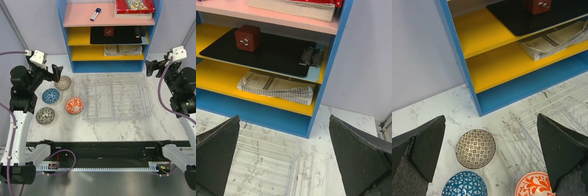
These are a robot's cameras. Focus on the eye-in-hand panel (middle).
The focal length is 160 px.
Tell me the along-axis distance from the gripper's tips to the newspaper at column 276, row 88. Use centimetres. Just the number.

30.1

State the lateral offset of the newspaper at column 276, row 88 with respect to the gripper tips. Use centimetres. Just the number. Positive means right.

-2.8

